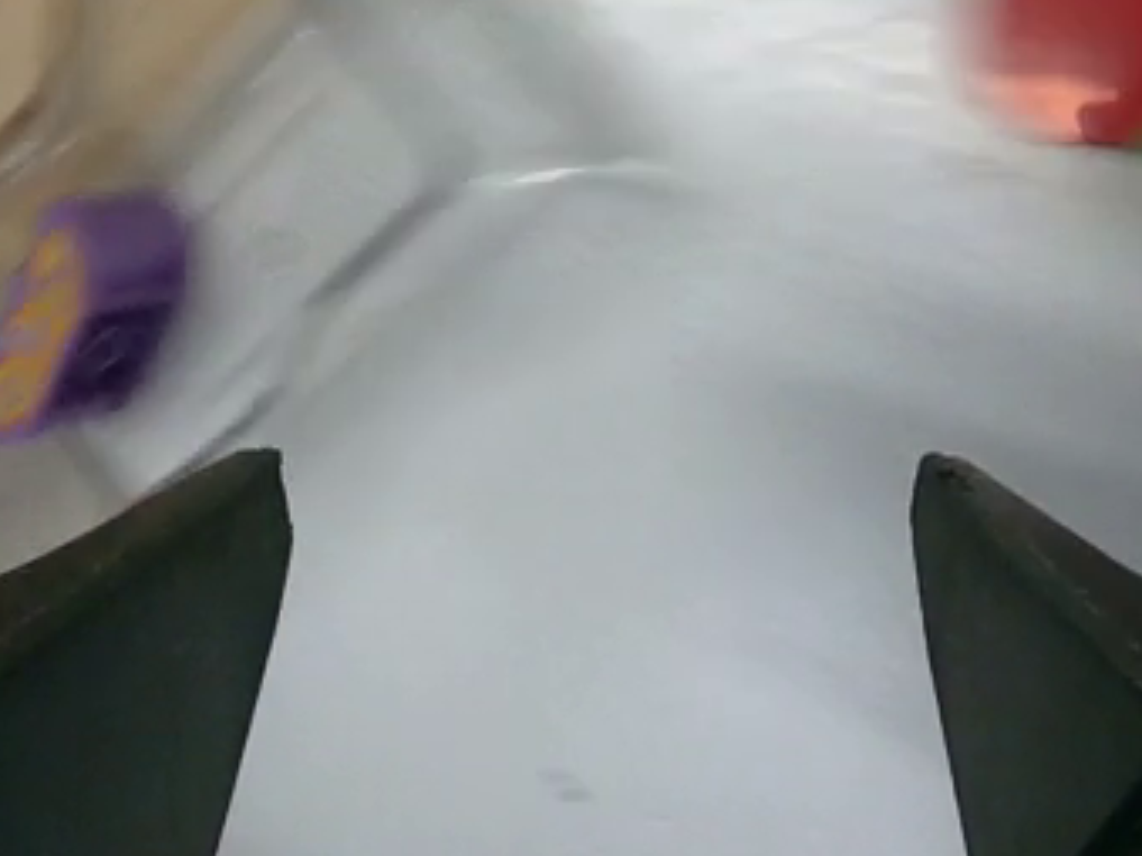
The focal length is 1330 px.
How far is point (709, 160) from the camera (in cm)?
26.5
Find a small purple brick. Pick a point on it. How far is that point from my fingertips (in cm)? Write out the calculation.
Where the fingertips would meet: at (593, 491), depth ≈ 14.9 cm
Small purple brick: at (126, 244), depth ≈ 28.7 cm
Ahead = object depth − fingertip depth = 28.7 − 14.9 = 13.8 cm
Right of the fingertips ≈ -10.7 cm
Down from the fingertips ≈ -3.6 cm
Distance = √(ahead² + right² + down²) = √(13.8² + (-10.7)² + (-3.6)²) = 17.8 cm
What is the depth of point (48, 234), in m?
0.28
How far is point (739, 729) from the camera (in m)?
0.28
